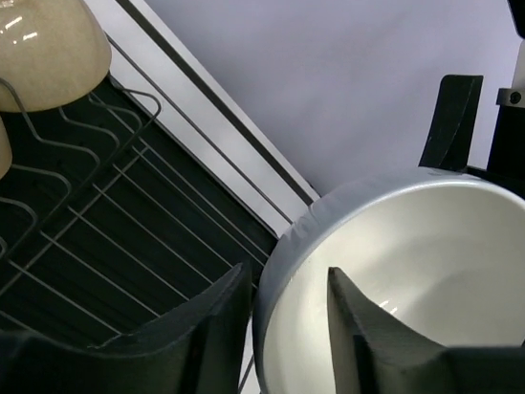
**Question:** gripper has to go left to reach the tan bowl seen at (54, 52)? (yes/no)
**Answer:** Yes.

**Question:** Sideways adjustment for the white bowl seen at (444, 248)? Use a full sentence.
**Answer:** Measured left/right from the fingertips, the white bowl seen at (444, 248) sits 6.2 cm right.

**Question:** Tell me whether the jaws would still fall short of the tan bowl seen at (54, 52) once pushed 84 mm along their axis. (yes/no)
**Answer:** Yes.

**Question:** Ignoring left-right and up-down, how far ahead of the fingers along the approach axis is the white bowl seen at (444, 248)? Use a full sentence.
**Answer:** The axial distance from the jaws to the white bowl seen at (444, 248) is 0.8 cm.

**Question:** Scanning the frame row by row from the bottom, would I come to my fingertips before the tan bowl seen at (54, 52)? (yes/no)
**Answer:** Yes.

